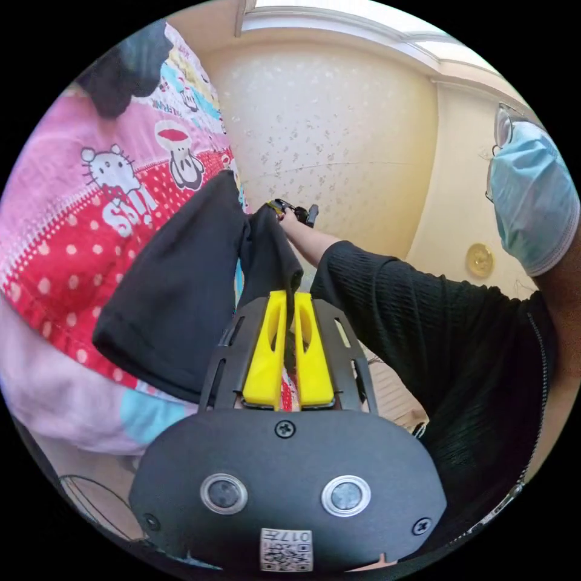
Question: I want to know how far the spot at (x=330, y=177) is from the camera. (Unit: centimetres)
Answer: Looks like 113.6 centimetres.

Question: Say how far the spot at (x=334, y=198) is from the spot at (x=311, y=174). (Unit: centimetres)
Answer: Best guess: 28.9 centimetres.

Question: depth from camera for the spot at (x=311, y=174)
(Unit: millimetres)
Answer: Somewhere near 1105 millimetres.

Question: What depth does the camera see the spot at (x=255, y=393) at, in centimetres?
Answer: 6.3 centimetres, roughly.

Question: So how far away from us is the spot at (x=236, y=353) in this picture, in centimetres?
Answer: It's roughly 7.7 centimetres from the lens.

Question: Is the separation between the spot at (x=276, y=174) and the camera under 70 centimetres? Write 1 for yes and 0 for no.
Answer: 0

